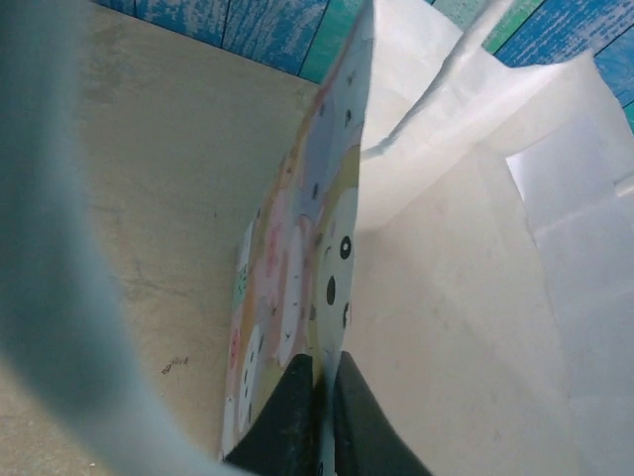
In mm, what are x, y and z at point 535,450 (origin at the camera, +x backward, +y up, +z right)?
(-218, -121, 123)

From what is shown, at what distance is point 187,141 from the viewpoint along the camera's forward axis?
0.377 meters

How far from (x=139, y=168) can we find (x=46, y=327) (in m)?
0.153

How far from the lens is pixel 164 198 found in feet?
1.149

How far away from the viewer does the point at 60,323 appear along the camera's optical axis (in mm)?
281

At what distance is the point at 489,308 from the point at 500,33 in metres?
0.311

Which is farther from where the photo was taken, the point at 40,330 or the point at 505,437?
the point at 40,330

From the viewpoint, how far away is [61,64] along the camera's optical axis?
359mm

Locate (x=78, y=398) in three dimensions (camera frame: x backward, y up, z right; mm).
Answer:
(-278, -116, -174)

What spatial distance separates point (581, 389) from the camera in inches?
8.35

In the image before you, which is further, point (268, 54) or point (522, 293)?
point (268, 54)

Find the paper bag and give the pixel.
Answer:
[466,328]

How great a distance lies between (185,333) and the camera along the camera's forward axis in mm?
318

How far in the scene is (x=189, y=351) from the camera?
0.314 m

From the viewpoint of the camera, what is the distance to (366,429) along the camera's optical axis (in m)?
0.061

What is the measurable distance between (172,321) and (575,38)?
0.482 m

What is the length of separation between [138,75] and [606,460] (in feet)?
1.535

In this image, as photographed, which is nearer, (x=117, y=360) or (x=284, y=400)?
(x=284, y=400)
